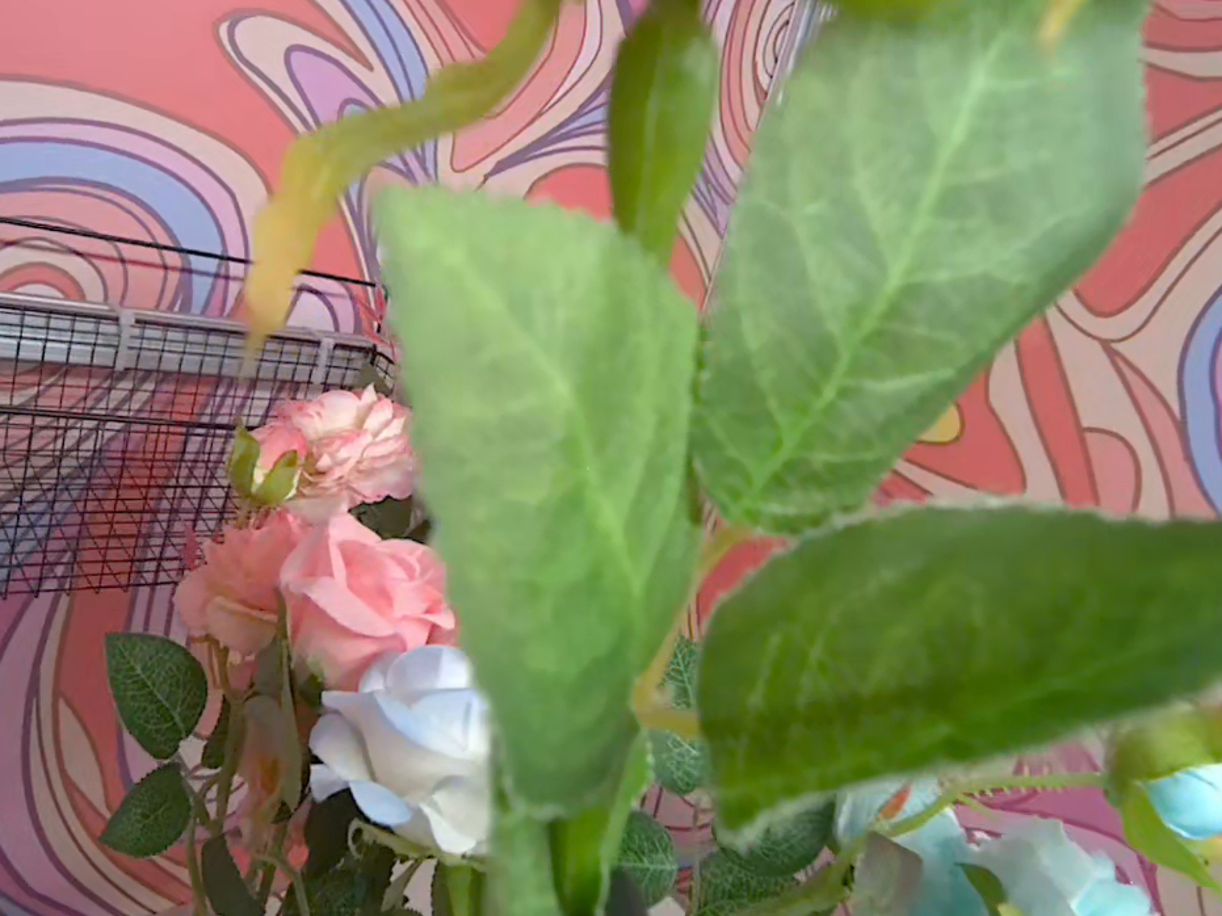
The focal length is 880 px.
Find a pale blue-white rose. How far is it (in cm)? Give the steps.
Location: (404, 738)
Endpoints: (397, 830), (403, 652)
Apparent span = sqrt((403 - 397)^2 + (830 - 652)^2) = 178 px
Actual span: about 4.7 cm
Distance from the camera = focal length * actual span / apparent span = 880 * 4.7 / 178 = 23.2 cm
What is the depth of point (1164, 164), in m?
0.650
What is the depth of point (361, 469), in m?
0.369
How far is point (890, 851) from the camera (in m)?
0.228
